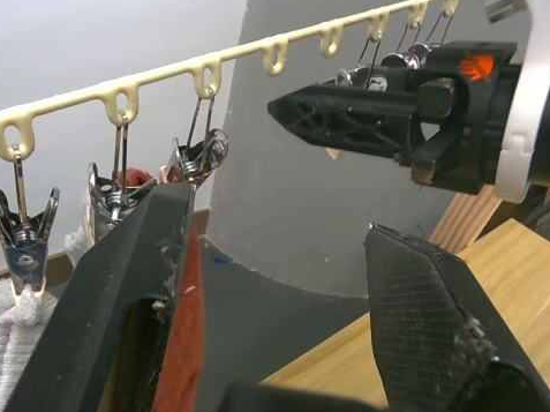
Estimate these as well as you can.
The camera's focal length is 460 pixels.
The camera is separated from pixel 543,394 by 0.061 m.
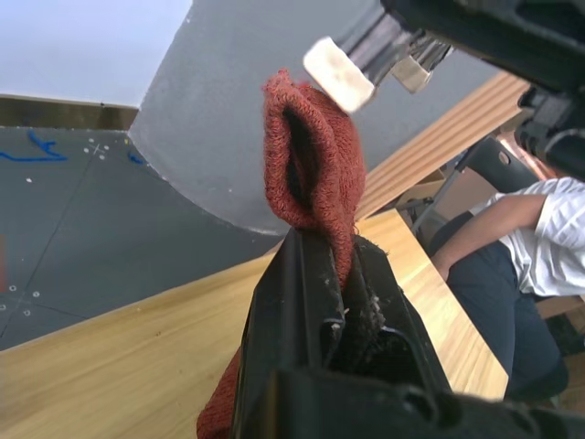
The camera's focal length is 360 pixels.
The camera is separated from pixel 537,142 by 0.076 m.
